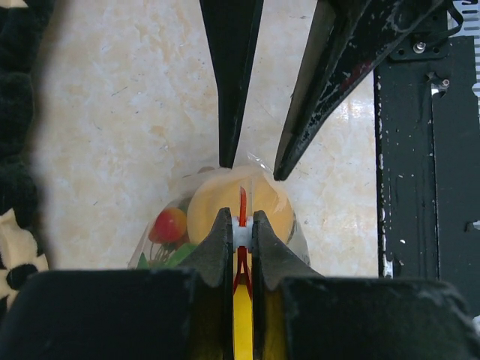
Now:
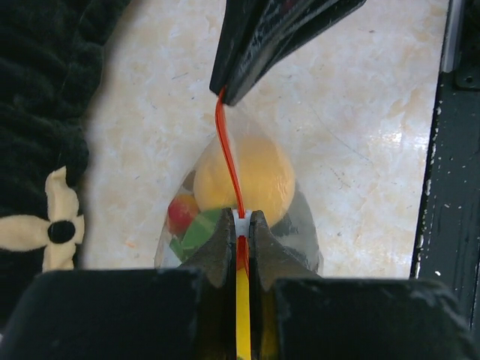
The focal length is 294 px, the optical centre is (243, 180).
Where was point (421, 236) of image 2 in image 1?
[382, 209]
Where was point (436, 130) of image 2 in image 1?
[380, 105]
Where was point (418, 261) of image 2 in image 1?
[383, 233]
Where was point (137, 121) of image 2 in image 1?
[84, 145]
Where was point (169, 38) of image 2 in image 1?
[101, 53]
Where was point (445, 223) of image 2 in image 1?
[402, 192]
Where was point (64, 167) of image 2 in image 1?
[11, 210]
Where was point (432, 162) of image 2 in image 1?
[381, 136]
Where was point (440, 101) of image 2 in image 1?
[379, 76]
